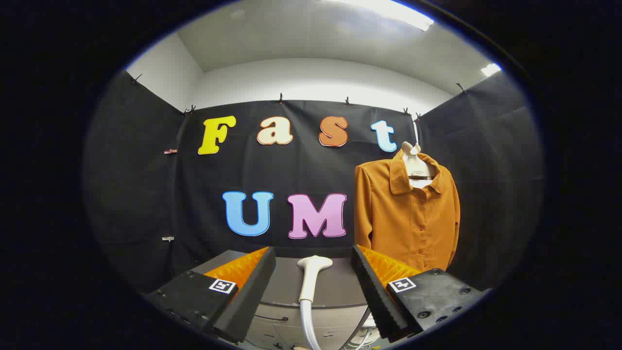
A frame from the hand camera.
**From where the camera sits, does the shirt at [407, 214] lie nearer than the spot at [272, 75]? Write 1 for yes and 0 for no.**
1

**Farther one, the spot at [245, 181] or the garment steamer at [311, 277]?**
The spot at [245, 181]

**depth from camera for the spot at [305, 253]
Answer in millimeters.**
Roughly 859 millimeters

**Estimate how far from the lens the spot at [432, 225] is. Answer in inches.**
Roughly 15.6 inches

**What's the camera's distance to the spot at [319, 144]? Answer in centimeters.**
Roughly 97.1 centimeters

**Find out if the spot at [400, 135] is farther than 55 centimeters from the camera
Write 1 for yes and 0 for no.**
1

